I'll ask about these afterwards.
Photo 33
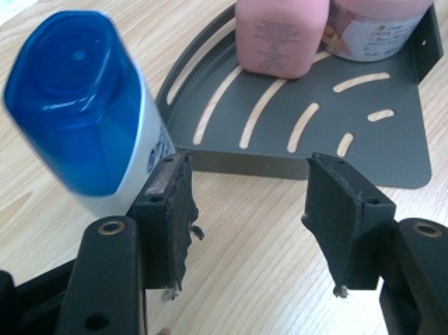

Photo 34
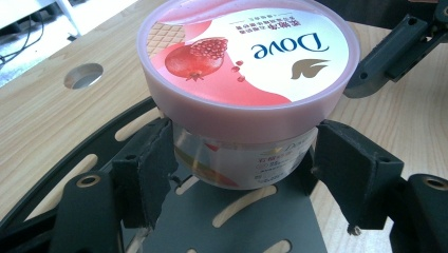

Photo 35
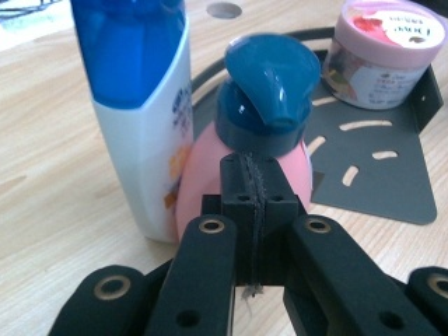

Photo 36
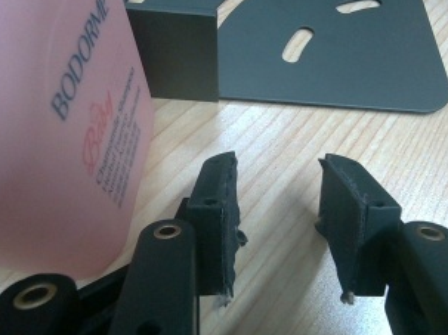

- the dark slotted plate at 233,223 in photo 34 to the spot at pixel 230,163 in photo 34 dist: 9.4 cm
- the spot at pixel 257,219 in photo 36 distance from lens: 10.9 cm
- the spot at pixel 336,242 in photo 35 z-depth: 6.9 cm
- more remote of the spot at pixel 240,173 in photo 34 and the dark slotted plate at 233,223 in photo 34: the dark slotted plate at 233,223 in photo 34
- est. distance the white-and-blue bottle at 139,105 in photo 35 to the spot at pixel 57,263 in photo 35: 14.9 cm
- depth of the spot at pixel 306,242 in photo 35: 7.0 cm
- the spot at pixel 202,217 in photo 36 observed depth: 7.0 cm
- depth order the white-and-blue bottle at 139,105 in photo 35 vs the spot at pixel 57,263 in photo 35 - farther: the spot at pixel 57,263 in photo 35
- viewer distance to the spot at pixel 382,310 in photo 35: 5.1 cm
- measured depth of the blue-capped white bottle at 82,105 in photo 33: 8.7 cm
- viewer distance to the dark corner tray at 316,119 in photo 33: 26.7 cm
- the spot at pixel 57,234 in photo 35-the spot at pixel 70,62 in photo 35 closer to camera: the spot at pixel 57,234 in photo 35
